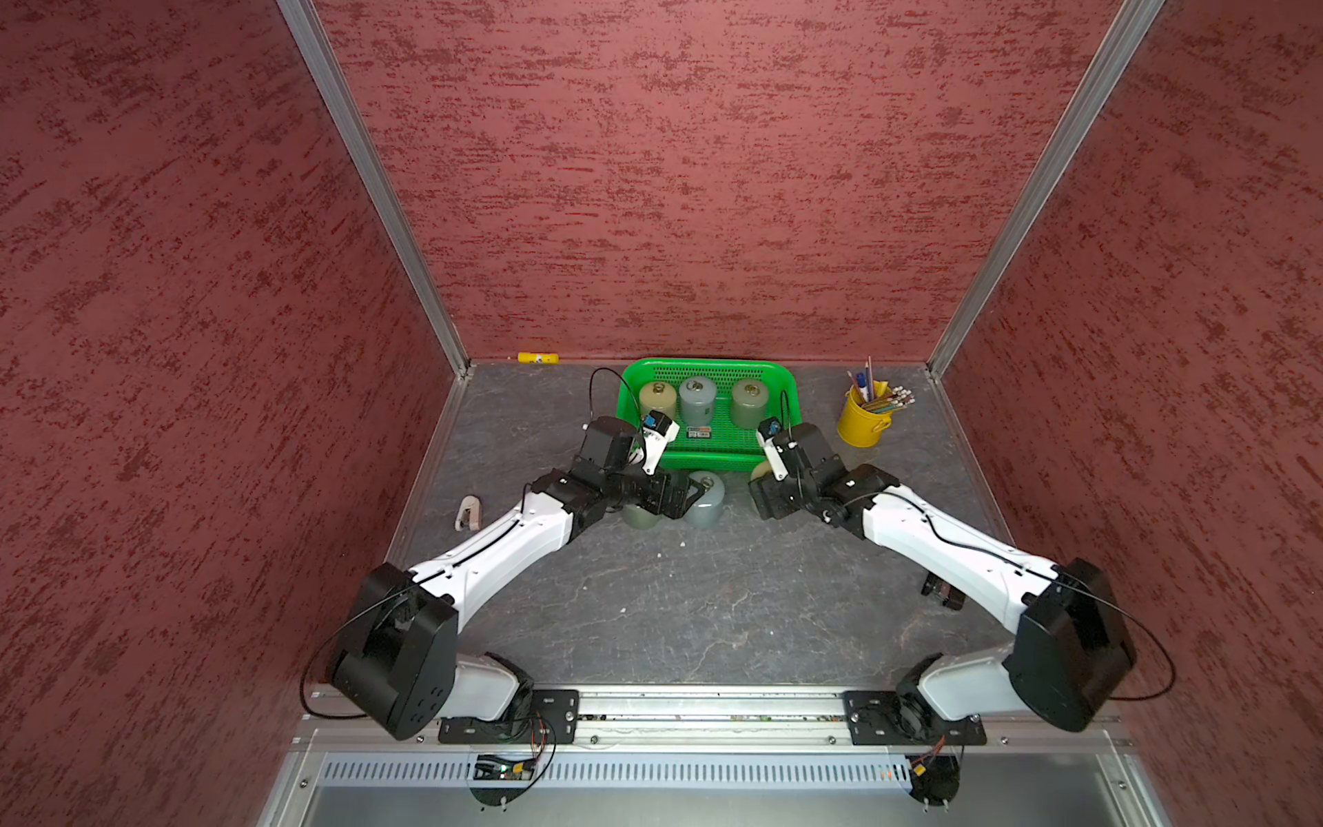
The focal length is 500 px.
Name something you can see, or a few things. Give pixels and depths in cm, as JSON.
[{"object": "yellow glue stick", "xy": [541, 358], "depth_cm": 124.3}, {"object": "small beige clip object", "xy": [469, 507], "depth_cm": 96.0}]
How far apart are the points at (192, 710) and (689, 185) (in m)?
1.016
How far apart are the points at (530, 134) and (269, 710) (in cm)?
95.5
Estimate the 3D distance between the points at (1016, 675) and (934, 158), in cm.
82.1
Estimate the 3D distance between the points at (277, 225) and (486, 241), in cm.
36.9
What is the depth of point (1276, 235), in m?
0.562
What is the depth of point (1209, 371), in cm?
63.2
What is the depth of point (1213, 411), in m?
0.629
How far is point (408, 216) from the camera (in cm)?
97.2
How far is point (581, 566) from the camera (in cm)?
91.1
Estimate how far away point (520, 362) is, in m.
1.245
